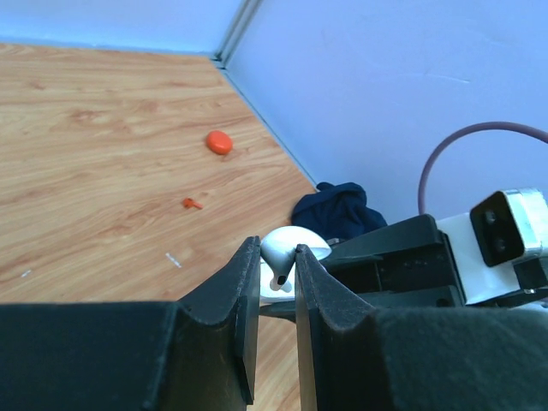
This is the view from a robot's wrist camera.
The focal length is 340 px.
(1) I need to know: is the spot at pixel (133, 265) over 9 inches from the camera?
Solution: yes
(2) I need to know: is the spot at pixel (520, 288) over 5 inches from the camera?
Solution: yes
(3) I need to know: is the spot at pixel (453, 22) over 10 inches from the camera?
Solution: yes
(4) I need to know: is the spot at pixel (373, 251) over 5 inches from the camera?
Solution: yes
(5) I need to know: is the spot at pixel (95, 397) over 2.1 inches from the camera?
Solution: no
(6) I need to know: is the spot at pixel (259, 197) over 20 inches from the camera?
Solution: yes
